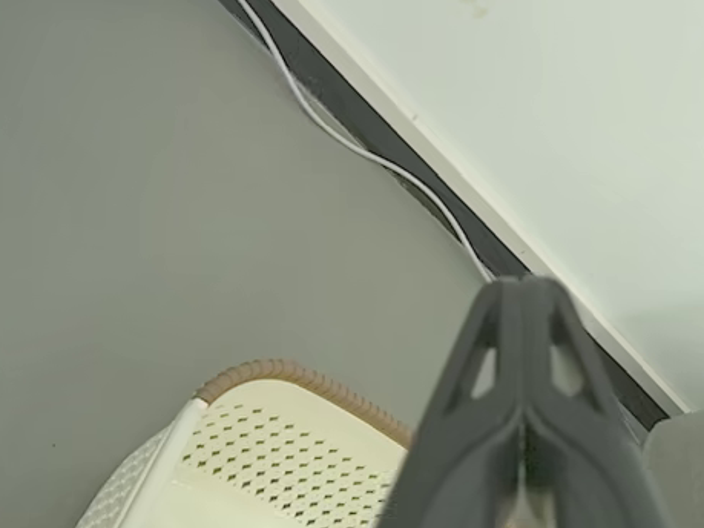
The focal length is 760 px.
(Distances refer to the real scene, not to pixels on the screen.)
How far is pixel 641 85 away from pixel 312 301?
32.2cm

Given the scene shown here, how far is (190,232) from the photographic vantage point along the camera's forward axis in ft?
1.830

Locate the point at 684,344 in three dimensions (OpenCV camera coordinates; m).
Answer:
(0.360, 0.089, 0.770)

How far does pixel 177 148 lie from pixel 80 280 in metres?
0.132

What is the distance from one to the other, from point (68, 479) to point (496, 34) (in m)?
0.442

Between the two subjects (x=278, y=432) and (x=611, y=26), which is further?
(x=611, y=26)

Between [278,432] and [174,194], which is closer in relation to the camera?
[278,432]

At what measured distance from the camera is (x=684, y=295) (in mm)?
726

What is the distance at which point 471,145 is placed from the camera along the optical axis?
2.270 feet

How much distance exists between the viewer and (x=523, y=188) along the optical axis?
0.703 m

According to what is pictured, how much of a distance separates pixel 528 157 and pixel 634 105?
11.1 cm

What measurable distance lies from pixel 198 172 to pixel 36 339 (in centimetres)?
17.5

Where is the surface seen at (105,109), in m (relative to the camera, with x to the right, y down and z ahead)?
(-0.167, -0.106, 0.551)

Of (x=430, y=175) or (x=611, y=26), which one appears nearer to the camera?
(x=611, y=26)

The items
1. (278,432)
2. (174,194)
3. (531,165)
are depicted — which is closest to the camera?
(278,432)

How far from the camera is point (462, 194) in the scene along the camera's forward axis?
719 mm

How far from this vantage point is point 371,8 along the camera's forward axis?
2.074 ft

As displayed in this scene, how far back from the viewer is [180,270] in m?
0.541

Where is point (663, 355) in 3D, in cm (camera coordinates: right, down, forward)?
(34.4, 10.3, 79.1)

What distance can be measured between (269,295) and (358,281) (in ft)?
0.308

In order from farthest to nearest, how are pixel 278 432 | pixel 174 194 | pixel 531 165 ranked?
pixel 531 165
pixel 174 194
pixel 278 432

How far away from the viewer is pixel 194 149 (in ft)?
1.925

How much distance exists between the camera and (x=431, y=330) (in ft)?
2.244
